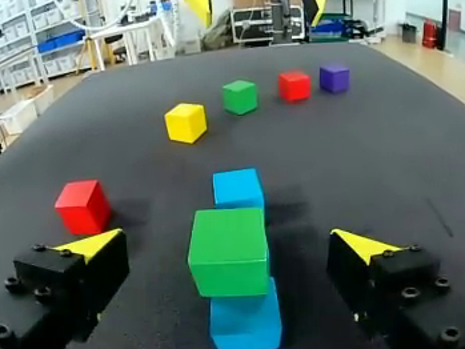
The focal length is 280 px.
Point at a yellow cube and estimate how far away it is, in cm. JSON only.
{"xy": [185, 119], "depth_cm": 27.7}
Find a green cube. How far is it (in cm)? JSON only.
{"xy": [227, 255], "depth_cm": 9.9}
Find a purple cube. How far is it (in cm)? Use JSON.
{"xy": [333, 75], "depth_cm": 35.3}
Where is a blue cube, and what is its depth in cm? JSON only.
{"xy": [245, 324], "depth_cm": 9.8}
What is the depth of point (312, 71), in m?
0.45
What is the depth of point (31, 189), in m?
0.24
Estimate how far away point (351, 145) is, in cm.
25.5
